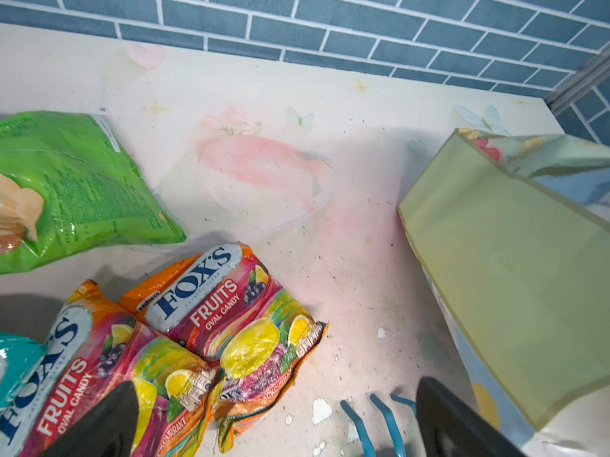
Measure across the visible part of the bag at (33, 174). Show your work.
True size ≈ 12.4 cm
Edge pixels: (33, 112), (33, 267)
Apparent size = 267 - 112 = 155 px
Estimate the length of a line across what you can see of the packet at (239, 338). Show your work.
True size ≈ 13.4 cm
Edge pixels: (185, 260), (280, 397)
Apparent size = √((280 - 185)² + (397 - 260)²) = 167 px
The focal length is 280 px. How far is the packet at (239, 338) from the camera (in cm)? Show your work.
Distance from the camera = focal length · true size / apparent size = 280 · 13.4 / 167 = 22.5 cm
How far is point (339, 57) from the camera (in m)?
0.475
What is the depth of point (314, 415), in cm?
25.9
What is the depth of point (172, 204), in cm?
30.5
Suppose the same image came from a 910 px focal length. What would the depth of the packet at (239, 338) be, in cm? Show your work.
Distance from the camera = focal length · true size / apparent size = 910 · 13.4 / 167 = 73.0 cm
